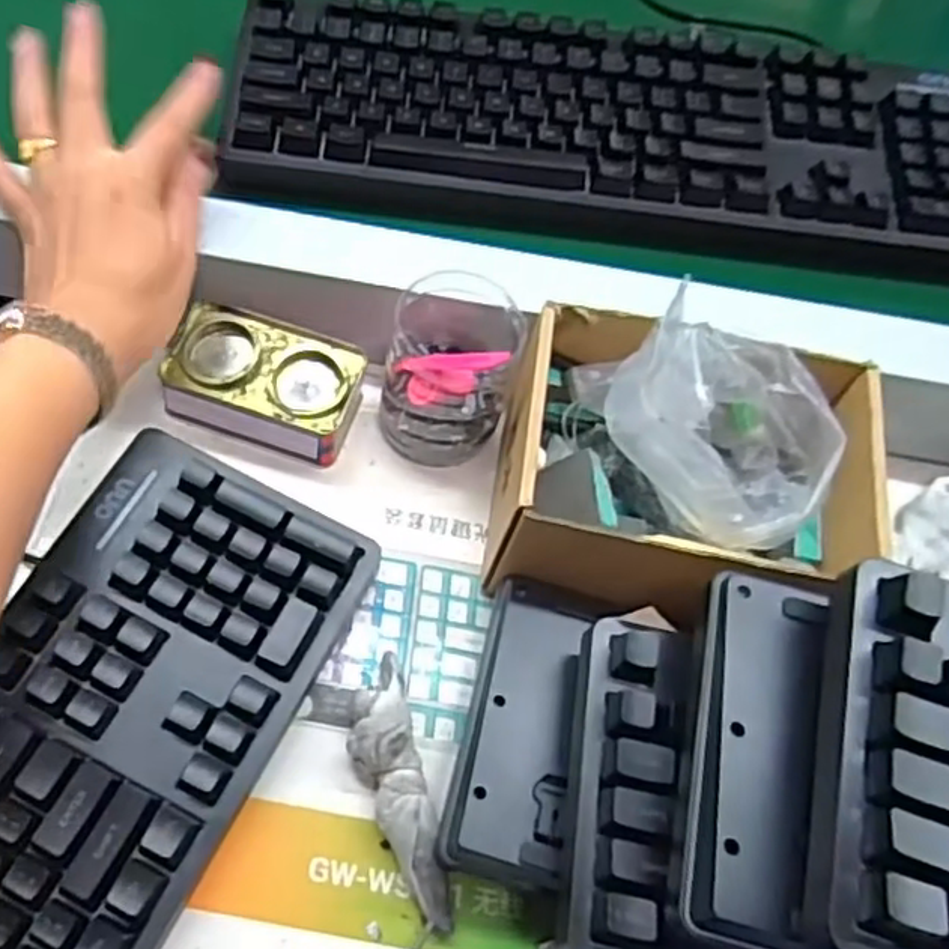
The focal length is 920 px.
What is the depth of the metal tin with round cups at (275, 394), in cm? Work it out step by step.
Opposite edges: (167, 348), (356, 413)
Physical size: about 10.5 cm
Size in the image = sqrt((356 - 167)^2 + (413 - 348)^2) = 200 px
Distance = focal length * physical size / size in the image = 920 * 10.5 / 200 = 48.3 cm
